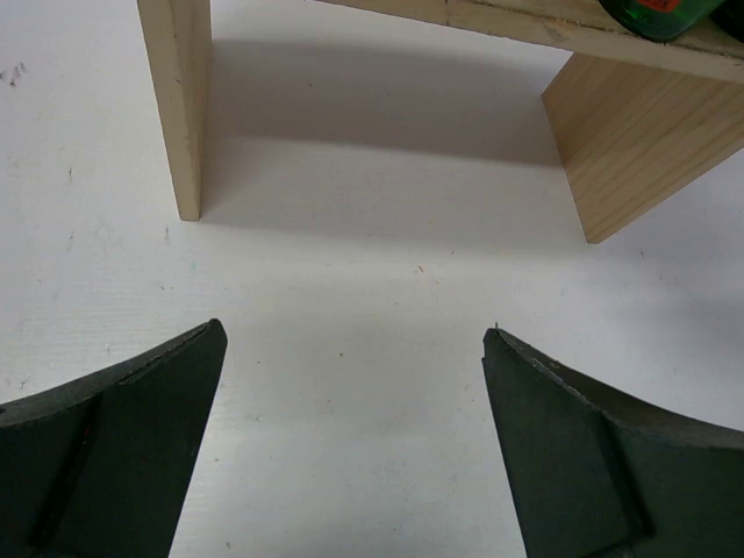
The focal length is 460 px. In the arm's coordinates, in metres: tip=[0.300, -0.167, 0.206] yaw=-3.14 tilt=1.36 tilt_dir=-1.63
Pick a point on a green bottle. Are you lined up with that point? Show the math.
Green bottle: at (657, 20)
Going straight down, the gripper lands at: (282, 425)
Offset right in the image ≈ 0.141 m
Offset up in the image ≈ 0.170 m
Image right, in the arm's axes = (cos(yaw), sin(yaw)) = (cos(-3.14), sin(-3.14)) = (-1.000, -0.002)
Image up, in the arm's axes = (-sin(yaw), cos(yaw)) = (0.002, -1.000)
Move = offset right * image right + offset up * image up = 0.141 * (-1.000, -0.002) + 0.170 * (0.002, -1.000) = (-0.141, -0.170) m
New position = tip + move = (0.300, -0.167) + (-0.141, -0.170) = (0.159, -0.337) m
Length of the move = sqrt((-0.141)^2 + (-0.170)^2) = 0.221 m
Lined up (within 0.02 m)? 0.221 >= 0.02, so no
